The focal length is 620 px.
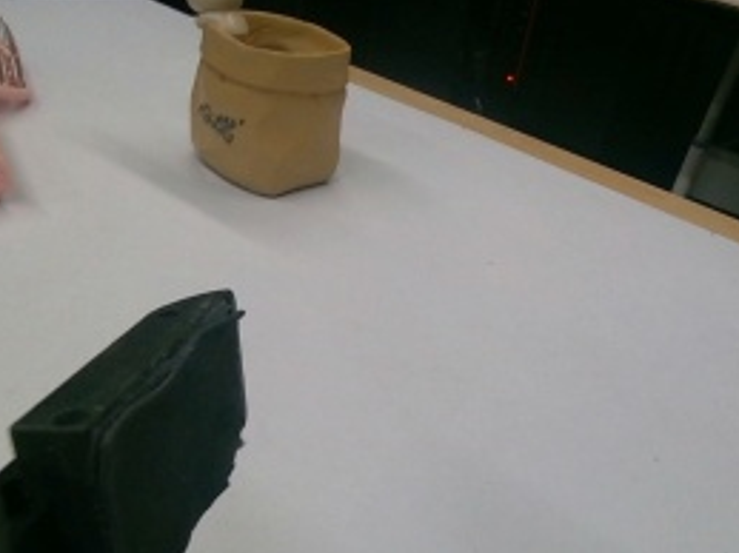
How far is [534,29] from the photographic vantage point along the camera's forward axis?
176.4cm

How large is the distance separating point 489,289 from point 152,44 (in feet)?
1.276

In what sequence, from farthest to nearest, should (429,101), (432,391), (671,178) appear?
(671,178)
(429,101)
(432,391)

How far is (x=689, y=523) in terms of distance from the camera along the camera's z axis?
19.1cm

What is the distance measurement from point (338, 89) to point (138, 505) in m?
0.283

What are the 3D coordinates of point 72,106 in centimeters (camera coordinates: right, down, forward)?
(-17.9, -10.4, 40.3)

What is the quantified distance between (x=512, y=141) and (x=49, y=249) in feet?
1.234

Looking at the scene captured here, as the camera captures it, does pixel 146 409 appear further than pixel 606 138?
No

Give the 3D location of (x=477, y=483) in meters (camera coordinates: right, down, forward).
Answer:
(0.035, 0.067, 0.197)

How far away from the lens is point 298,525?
0.586 feet

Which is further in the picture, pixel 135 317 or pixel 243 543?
pixel 135 317

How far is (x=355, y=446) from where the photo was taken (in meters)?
0.205

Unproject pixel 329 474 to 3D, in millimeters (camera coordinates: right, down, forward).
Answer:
(-12, 61, 194)

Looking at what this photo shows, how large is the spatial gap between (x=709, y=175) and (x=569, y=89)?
17.68 inches

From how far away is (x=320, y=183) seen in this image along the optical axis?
364mm

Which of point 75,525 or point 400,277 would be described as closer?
point 75,525

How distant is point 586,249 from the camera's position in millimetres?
341

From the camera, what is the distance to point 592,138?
65.74 inches

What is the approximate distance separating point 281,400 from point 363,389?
3.0cm

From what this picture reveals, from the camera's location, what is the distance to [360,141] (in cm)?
43.0

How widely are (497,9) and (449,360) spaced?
179.1cm

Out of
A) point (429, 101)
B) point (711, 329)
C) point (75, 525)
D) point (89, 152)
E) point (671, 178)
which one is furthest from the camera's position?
point (671, 178)

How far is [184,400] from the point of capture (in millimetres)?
77
